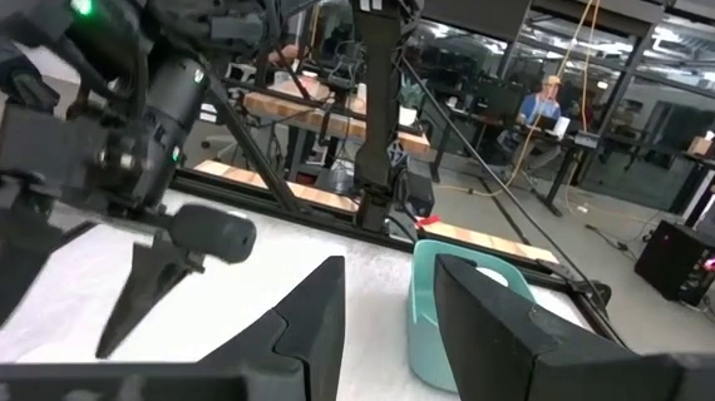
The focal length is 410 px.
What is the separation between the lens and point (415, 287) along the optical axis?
559mm

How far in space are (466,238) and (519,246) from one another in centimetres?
13.0

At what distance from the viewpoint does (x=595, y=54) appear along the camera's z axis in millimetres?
3897

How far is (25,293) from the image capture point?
0.843 feet

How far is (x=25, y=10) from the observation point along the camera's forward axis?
0.20 m

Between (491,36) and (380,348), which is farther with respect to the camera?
(491,36)

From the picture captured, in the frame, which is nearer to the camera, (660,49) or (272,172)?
(272,172)

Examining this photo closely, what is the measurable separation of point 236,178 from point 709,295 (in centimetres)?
353.2

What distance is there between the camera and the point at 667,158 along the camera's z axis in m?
4.24

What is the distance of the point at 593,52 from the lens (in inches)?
152.97

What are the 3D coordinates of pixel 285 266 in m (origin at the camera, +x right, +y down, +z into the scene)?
(-0.098, 0.090, 0.554)

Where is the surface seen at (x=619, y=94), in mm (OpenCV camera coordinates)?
(2559, -1036, 3957)

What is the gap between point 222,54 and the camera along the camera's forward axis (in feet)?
0.96

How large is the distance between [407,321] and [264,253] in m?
0.22

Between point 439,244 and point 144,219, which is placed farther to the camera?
point 439,244

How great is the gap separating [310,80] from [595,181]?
3.71m

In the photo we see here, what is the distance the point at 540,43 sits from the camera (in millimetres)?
3865

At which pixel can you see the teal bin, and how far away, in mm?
(428, 340), 393 mm
